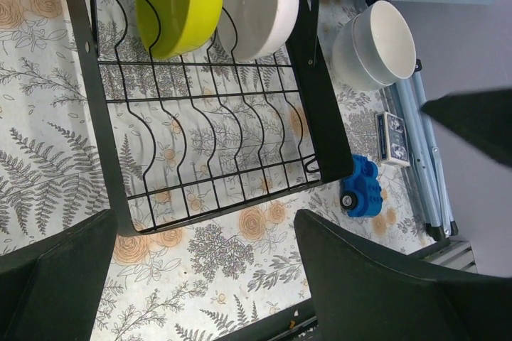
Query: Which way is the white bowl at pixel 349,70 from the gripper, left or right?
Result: Hmm, right.
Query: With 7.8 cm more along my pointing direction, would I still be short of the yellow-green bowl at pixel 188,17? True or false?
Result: True
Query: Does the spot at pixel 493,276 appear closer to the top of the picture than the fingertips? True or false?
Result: False.
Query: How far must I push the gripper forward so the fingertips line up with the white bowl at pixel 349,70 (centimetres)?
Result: Approx. 33.3 cm.
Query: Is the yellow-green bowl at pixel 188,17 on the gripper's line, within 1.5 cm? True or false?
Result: False
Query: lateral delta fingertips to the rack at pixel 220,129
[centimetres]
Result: About 1.2 cm to the right.
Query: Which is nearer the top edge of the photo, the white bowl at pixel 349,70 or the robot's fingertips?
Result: The white bowl at pixel 349,70 is nearer the top of the photo than the robot's fingertips.
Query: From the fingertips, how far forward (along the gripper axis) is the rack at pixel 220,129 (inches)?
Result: Roughly 7.6 in.
